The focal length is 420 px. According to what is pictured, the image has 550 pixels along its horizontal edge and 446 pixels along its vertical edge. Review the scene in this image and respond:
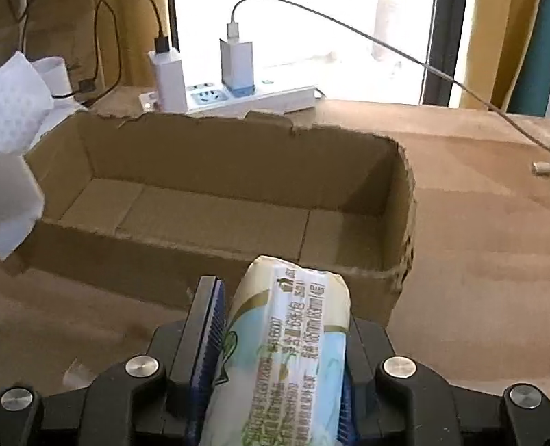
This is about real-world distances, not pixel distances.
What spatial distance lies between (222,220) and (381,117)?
23.3 centimetres

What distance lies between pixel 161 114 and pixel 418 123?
0.278 m

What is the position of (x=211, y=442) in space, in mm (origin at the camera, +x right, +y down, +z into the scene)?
(-11, 40, 69)

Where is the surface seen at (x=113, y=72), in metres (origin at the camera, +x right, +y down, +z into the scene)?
(-0.213, -0.193, 0.499)

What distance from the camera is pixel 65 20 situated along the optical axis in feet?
1.352

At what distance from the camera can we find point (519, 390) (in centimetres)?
7.0

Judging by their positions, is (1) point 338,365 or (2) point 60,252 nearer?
(1) point 338,365

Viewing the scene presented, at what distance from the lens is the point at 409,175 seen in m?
0.244

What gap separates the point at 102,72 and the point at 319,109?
0.281 m

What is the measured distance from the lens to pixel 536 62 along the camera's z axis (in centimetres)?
87.3

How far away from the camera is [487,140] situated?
0.406 m

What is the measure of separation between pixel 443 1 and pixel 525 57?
1.076ft

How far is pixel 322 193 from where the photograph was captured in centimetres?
31.3

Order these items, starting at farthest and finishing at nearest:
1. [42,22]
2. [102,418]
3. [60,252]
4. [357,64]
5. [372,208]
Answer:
[357,64]
[42,22]
[372,208]
[60,252]
[102,418]

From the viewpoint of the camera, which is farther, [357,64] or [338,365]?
[357,64]

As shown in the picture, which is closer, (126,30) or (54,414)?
(54,414)

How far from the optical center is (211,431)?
7.1 cm

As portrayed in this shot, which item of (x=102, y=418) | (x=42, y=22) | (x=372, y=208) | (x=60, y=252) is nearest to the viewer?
(x=102, y=418)

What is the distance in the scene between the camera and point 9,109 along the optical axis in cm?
13.4

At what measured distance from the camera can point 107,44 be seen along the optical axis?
46.7cm

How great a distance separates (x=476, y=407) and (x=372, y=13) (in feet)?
6.308

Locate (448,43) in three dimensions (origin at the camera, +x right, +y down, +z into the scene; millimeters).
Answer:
(540, -538, 1131)

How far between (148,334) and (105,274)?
0.046 m
